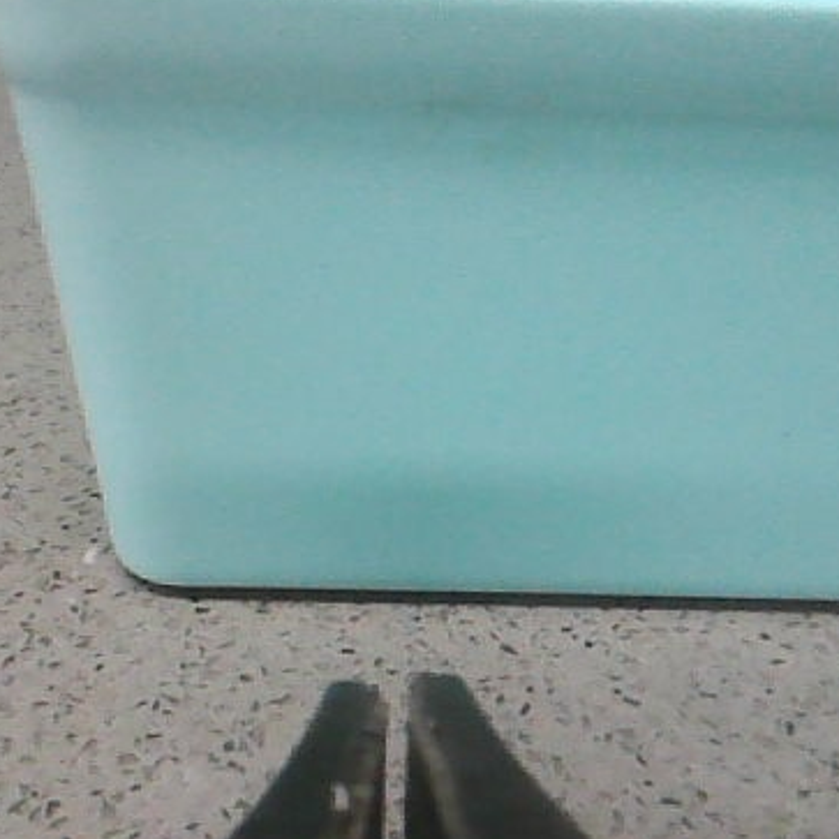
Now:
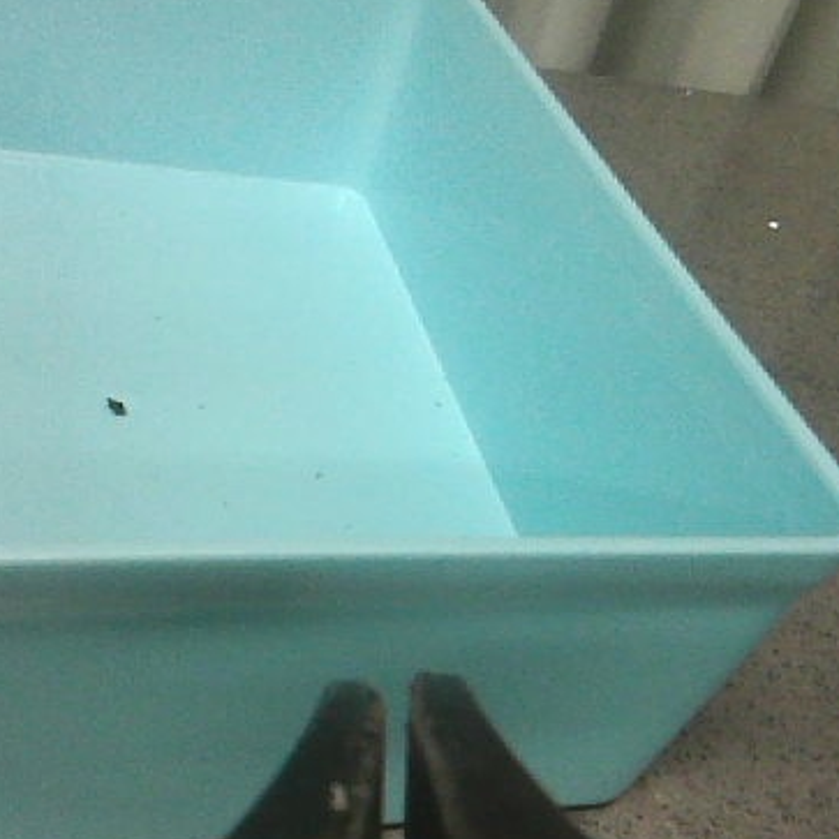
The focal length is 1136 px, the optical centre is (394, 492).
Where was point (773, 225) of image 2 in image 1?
out of view
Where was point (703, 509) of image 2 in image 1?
out of view
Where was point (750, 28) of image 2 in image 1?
out of view
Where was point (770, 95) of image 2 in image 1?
out of view
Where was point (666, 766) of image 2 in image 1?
out of view
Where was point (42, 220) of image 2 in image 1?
hidden
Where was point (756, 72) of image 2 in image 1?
out of view
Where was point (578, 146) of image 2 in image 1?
out of view
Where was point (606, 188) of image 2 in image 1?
out of view
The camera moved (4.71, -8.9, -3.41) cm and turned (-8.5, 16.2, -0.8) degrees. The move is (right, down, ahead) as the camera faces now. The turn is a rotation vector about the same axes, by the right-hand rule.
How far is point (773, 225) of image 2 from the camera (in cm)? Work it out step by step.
Match in image 1: out of view, so can't triangulate
Estimated depth ≈ 60.3 cm
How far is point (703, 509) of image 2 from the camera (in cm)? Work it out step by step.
Match in image 1: out of view, so can't triangulate
Estimated depth ≈ 26.0 cm
